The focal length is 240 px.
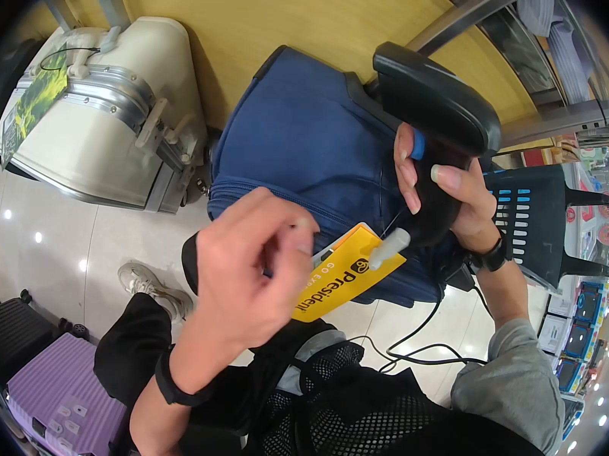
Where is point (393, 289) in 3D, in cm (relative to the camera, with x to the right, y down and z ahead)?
(10.3, 7.2, 25.3)

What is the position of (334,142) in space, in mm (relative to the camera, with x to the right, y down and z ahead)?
(25, -72, 187)

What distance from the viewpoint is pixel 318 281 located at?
230mm

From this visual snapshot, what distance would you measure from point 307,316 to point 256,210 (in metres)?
0.186

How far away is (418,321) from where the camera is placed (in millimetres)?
840

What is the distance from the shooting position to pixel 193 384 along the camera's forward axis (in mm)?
143

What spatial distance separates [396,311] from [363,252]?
0.780 metres

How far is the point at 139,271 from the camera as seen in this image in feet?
1.865

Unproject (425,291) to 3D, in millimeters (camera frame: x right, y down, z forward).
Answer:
(147, 77, 251)

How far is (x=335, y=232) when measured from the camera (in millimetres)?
213

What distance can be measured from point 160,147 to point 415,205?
1.181 feet

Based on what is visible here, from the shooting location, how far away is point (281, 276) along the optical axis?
0.128m

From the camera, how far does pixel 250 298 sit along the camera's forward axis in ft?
0.422

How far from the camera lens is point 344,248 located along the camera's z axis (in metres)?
0.203

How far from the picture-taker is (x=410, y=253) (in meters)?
0.239
